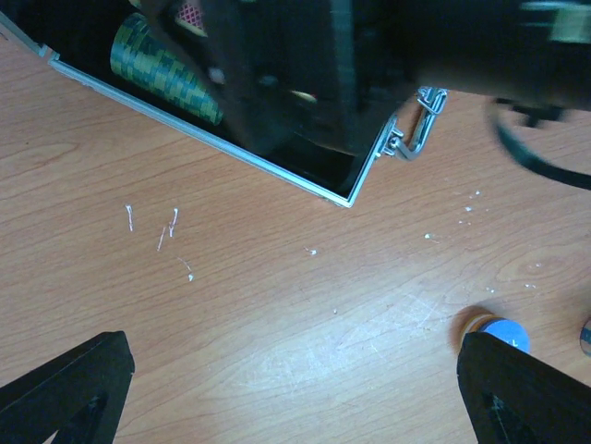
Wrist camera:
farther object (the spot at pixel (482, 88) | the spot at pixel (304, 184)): The spot at pixel (304, 184)
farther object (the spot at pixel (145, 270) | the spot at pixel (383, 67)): The spot at pixel (145, 270)
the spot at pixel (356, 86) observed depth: 0.09 m
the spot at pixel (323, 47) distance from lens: 0.09 m
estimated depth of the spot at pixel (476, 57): 0.09 m
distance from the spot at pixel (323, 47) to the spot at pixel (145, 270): 0.22 m
